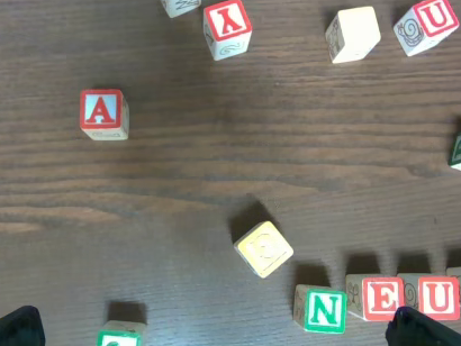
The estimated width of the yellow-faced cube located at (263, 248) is 3cm.
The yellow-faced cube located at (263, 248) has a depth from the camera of 26cm.
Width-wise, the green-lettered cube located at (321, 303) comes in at 4cm.
